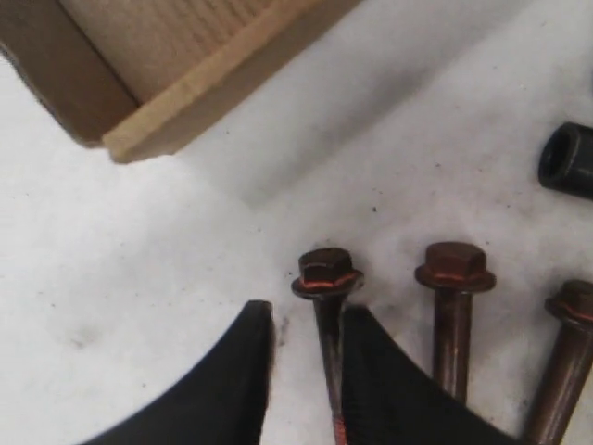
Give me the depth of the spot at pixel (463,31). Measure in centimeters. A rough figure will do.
approximately 13 cm
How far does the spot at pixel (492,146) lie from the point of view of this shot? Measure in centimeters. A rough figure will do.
approximately 13 cm
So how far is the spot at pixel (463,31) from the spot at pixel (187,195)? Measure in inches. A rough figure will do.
approximately 4 in
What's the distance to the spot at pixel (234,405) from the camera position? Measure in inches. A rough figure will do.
approximately 3 in
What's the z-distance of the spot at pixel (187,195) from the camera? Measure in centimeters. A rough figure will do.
approximately 14 cm
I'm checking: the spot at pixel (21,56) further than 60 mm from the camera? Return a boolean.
true
